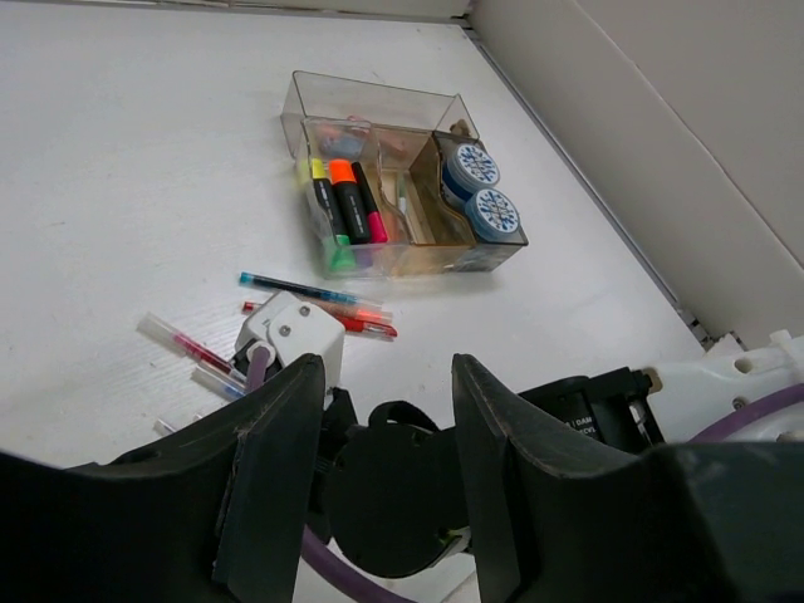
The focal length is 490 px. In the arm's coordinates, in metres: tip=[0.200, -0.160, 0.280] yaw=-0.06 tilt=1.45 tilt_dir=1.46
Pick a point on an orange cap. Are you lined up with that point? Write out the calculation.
Orange cap: pixel (342, 172)
Going straight down, the gripper lands at: (246, 507)
Gap right in the picture: about 0.041 m
Gap up in the picture: about 0.336 m
Picture right, in the arm's axes = (cos(yaw), sin(yaw)) = (cos(-0.06), sin(-0.06)) = (0.998, -0.060)
Picture up, in the arm's axes = (-sin(yaw), cos(yaw)) = (0.060, 0.998)
Move = gap right * picture right + gap up * picture up = 0.041 * (0.998, -0.060) + 0.336 * (0.060, 0.998) = (0.061, 0.333) m
New position = tip + move = (0.200, -0.160) + (0.061, 0.333) = (0.261, 0.173) m
Length of the move = sqrt(0.061^2 + 0.333^2) = 0.339 m
Lined up (within 0.02 m)? 0.339 >= 0.02, so no
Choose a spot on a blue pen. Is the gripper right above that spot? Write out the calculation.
Blue pen: pixel (258, 282)
Going straight down, the gripper lands at: (246, 507)
Gap right in the picture: about -0.022 m (as if seen from straight overhead; perspective puts the point's pixel right of the landing spot)
Gap up in the picture: about 0.194 m
Picture right, in the arm's axes = (cos(yaw), sin(yaw)) = (cos(-0.06), sin(-0.06)) = (0.998, -0.060)
Picture up, in the arm's axes = (-sin(yaw), cos(yaw)) = (0.060, 0.998)
Move = gap right * picture right + gap up * picture up = -0.022 * (0.998, -0.060) + 0.194 * (0.060, 0.998) = (-0.010, 0.195) m
New position = tip + move = (0.200, -0.160) + (-0.010, 0.195) = (0.190, 0.035) m
Length of the move = sqrt((-0.010)^2 + 0.195^2) = 0.195 m
Lined up (within 0.02 m)? 0.195 >= 0.02, so no
